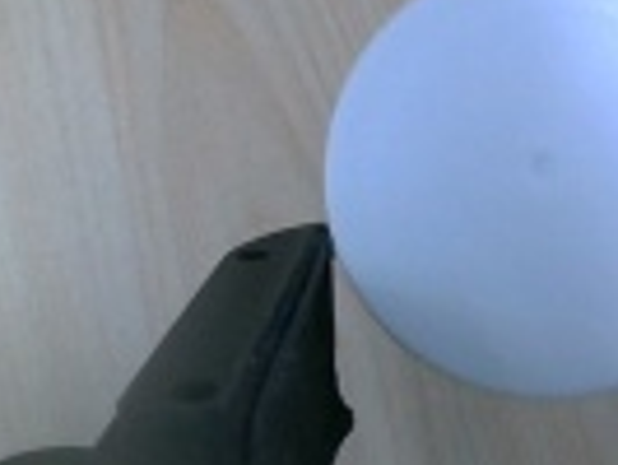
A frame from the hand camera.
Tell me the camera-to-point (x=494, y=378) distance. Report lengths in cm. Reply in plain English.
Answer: It's about 9.6 cm away.
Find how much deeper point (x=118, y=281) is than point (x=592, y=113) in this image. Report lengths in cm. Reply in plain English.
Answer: 6.3 cm farther.
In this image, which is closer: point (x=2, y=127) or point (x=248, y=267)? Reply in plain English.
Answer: Point (x=248, y=267) is in front.
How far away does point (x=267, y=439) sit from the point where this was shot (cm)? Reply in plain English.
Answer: Maybe 7.6 cm.
